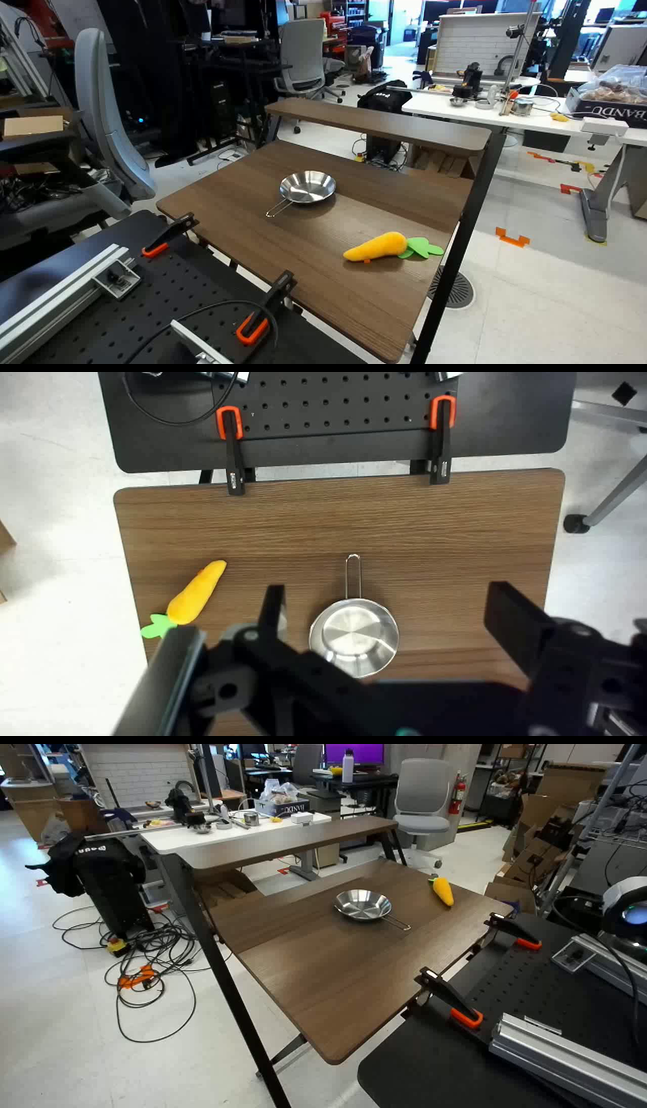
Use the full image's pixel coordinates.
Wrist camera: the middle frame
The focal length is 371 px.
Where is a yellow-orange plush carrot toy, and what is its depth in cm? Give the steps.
Position in the image: (196, 597)
Endpoints: (178, 593), (198, 615)
Size in the image = sqrt((198 - 178)^2 + (615 - 593)^2) = 30 px
True size ≈ 4.0 cm
Distance from the camera = focal length * true size / size in the image = 371 * 4.0 / 30 = 49.5 cm
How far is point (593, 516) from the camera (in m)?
1.144
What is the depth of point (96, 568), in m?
1.278
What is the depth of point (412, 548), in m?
0.545
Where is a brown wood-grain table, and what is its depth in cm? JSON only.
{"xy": [455, 524], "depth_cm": 53.3}
